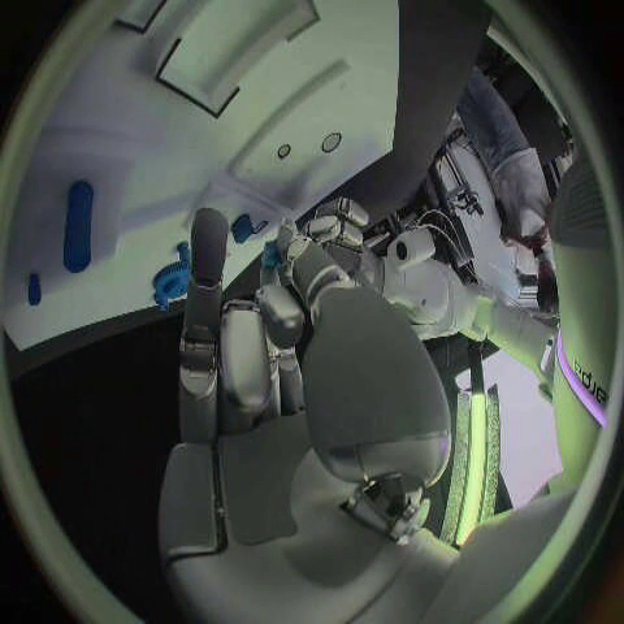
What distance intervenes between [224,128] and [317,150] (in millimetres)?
93

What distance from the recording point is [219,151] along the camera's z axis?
9.7cm

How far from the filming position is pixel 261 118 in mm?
93

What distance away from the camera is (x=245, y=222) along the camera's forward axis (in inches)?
6.89

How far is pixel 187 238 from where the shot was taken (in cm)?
15.4

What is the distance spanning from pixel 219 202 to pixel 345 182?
18.9 cm

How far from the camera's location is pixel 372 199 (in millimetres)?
361

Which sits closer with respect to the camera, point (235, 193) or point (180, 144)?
point (180, 144)

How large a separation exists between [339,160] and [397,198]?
363 mm

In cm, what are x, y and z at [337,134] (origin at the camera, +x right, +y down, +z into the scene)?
(2.8, -13.6, 13.4)

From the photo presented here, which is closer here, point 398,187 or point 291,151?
point 291,151

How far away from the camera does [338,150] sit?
0.156 metres

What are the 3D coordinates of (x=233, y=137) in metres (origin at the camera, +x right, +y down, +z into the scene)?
(-0.053, -0.100, 0.094)

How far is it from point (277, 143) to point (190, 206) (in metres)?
0.086

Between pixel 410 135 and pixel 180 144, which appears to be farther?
pixel 410 135

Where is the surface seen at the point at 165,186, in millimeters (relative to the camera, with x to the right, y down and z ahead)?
(-104, -73, 89)

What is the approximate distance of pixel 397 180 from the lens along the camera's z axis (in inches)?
12.39

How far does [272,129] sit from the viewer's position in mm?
101

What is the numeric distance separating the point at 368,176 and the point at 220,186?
237mm

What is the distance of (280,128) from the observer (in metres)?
0.103

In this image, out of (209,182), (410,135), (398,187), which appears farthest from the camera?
(398,187)

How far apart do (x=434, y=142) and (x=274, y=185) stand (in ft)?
1.002

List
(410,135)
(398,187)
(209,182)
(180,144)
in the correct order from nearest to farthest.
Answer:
(180,144)
(209,182)
(410,135)
(398,187)
